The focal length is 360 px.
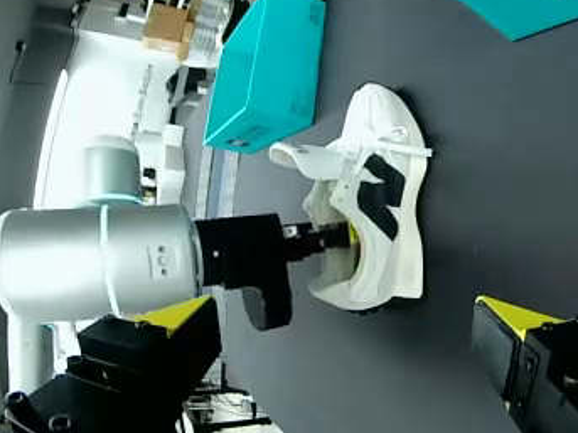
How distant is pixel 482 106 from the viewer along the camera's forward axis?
1.059ft

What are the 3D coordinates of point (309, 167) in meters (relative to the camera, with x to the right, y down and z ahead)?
(0.021, -0.052, 0.375)

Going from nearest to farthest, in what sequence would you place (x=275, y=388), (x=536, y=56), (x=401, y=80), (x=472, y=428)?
1. (x=536, y=56)
2. (x=472, y=428)
3. (x=401, y=80)
4. (x=275, y=388)

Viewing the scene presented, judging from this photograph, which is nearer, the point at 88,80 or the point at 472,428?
the point at 472,428

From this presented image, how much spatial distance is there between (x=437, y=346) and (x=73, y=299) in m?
0.37

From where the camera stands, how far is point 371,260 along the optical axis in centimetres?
37.0

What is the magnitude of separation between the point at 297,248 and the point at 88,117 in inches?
193.40

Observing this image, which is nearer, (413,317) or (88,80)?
(413,317)

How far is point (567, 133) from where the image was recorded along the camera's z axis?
235mm

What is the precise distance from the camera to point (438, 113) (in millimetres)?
381

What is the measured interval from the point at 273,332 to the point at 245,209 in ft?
1.20

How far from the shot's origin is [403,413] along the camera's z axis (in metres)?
0.39

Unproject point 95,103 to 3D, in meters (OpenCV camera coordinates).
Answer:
(-2.730, -1.429, 4.183)

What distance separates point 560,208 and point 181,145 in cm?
255.9

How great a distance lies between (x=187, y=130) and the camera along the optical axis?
7.792ft

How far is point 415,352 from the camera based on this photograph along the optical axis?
38.6 centimetres

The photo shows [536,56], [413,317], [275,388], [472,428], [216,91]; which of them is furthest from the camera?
[216,91]

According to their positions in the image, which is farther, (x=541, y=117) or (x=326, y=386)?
(x=326, y=386)

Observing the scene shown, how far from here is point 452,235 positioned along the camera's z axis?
0.36 meters

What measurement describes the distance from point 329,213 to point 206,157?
1.32m

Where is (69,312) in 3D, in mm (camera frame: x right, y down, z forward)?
(-190, 86, 254)

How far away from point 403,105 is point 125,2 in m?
5.30

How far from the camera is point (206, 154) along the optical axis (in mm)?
1619
